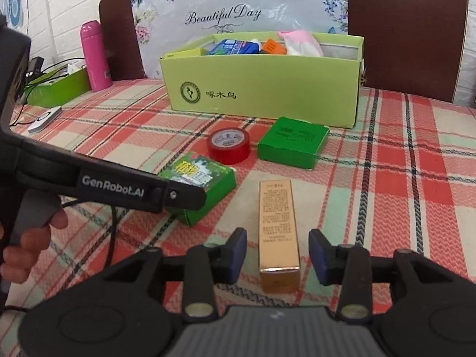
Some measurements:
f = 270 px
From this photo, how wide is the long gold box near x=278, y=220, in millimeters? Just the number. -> 21
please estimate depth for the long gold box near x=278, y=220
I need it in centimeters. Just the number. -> 15.0
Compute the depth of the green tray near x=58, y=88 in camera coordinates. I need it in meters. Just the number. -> 0.484
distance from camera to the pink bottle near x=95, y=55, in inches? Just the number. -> 20.5
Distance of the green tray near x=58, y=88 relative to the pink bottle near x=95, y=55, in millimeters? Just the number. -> 132
